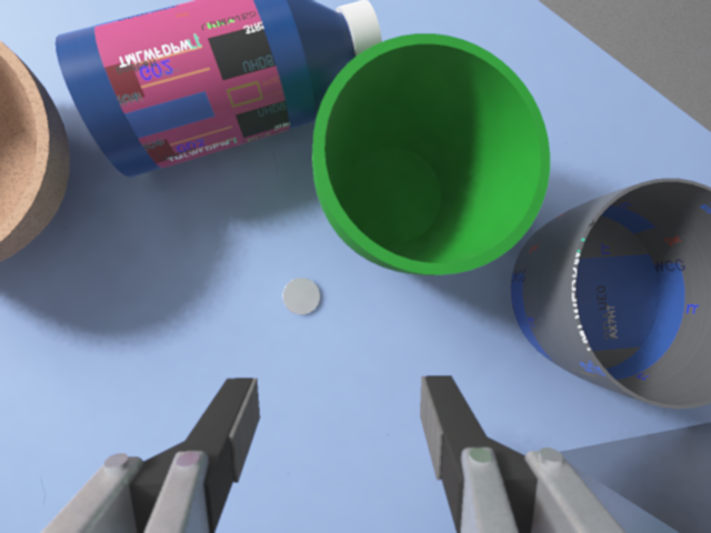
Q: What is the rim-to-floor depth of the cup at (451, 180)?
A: 2.8 in
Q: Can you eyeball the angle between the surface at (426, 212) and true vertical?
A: 90°
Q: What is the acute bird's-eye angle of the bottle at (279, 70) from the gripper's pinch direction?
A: 20°
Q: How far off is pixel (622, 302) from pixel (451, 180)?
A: 4.9 in
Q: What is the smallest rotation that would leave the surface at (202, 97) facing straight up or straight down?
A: 37°
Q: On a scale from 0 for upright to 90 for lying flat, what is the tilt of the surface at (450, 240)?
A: 17°
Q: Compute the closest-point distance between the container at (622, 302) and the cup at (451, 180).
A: 1.1 in
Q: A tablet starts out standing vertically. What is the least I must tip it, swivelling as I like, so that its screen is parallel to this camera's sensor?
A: 82°
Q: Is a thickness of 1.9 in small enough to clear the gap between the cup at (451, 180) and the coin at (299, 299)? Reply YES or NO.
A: NO
